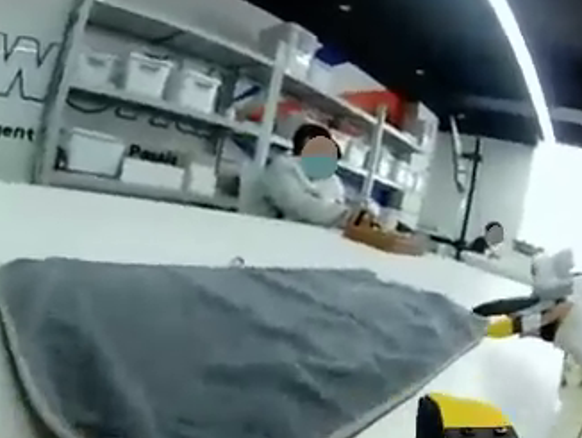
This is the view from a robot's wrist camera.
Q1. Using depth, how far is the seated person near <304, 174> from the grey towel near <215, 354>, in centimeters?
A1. 184.8

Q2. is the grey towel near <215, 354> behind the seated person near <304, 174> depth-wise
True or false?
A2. False

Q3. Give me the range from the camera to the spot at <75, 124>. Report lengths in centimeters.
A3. 238.0

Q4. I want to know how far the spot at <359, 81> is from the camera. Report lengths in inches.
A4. 184.8

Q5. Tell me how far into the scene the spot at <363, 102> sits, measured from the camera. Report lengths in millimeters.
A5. 4798

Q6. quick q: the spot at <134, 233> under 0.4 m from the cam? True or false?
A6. False

